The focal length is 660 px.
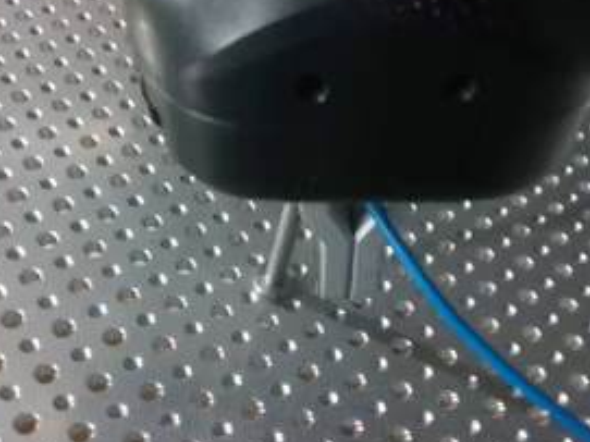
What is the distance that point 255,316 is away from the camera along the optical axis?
283 mm

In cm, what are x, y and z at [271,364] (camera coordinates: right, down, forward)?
(-1.0, 5.9, 27.1)

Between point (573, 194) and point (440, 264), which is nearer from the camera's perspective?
point (440, 264)

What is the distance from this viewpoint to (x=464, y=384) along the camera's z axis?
0.919 ft

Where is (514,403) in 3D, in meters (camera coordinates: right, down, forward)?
(0.094, 0.078, 0.279)

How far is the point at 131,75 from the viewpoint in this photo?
0.358 metres

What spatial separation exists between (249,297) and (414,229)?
92 millimetres

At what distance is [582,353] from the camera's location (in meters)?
0.299

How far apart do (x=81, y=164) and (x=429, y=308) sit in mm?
177

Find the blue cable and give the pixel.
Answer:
(490, 358)

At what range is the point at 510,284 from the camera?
0.316 meters

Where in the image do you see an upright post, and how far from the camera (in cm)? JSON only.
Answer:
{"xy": [281, 249], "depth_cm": 27.0}

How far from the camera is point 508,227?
338mm

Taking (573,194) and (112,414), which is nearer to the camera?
(112,414)

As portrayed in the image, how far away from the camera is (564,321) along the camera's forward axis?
1.013 feet

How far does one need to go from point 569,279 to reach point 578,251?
2.0cm

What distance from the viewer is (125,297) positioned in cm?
28.1
